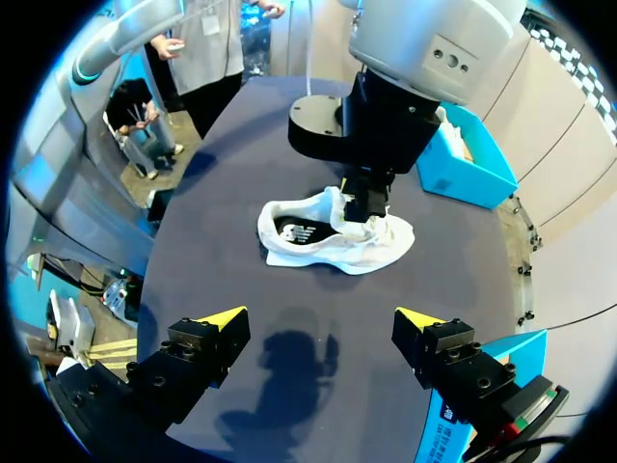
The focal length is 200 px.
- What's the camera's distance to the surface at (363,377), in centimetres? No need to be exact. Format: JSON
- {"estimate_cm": 30}
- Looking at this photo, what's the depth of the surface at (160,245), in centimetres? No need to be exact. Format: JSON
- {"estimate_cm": 35}
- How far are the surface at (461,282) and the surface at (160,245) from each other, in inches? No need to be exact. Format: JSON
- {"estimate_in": 28}
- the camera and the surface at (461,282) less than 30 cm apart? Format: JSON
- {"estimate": false}
